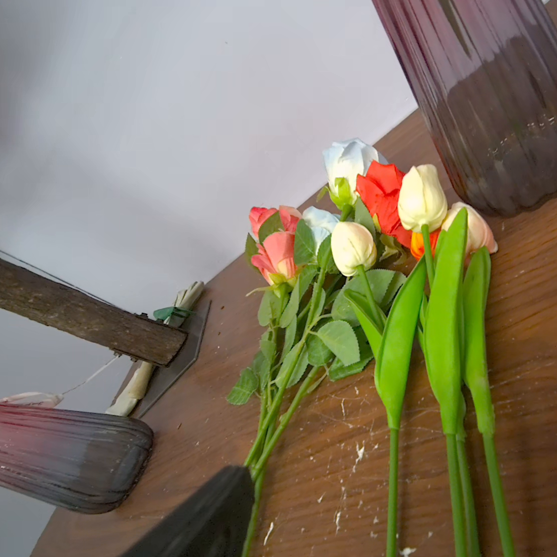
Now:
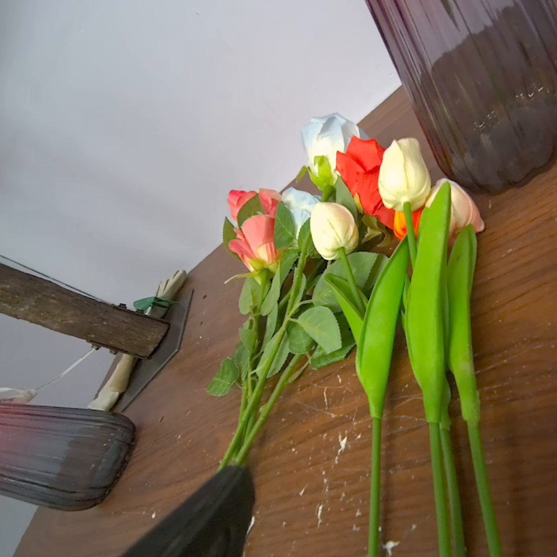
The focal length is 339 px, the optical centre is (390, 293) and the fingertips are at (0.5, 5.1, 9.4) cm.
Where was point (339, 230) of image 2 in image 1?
[358, 249]
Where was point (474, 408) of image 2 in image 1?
[489, 421]
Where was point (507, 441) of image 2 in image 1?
[520, 454]
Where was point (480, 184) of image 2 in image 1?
[493, 207]
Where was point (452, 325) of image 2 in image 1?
[467, 342]
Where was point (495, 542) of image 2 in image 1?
[510, 549]
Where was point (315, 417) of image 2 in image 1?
[332, 427]
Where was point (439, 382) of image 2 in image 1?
[455, 396]
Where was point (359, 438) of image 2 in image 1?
[376, 448]
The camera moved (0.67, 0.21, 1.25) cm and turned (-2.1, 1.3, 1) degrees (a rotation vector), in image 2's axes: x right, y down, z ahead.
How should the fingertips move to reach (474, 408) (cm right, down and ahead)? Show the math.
Same point in image 1: (489, 421)
Lens distortion: small
With the camera's turn undone = (489, 421) rotated by (2.1, -1.3, -1) degrees = (482, 405)
Shift in x = 482 − 474 = 8 px, too small to triangulate
Estimated depth ≈ 15.2 cm
Right of the camera ≈ 3.8 cm
Down from the camera ≈ 4.8 cm
From the fingertips = (right, down, depth) − fingertips = (3.8, 4.8, 15.2) − (0.5, 5.1, 9.4) = (3.3, -0.3, 5.8) cm
Between the fingers? no
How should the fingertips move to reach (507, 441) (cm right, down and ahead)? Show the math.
Same point in image 1: (520, 454)
Lens distortion: small
With the camera's turn undone = (520, 454) rotated by (2.1, -1.3, -1) degrees = (512, 436)
Shift in x = 512 − 507 = 5 px, too small to triangulate
Estimated depth ≈ 15.7 cm
Right of the camera ≈ 5.4 cm
Down from the camera ≈ 6.4 cm
From the fingertips = (right, down, depth) − fingertips = (5.4, 6.4, 15.7) − (0.5, 5.1, 9.4) = (4.9, 1.3, 6.3) cm
Between the fingers? no
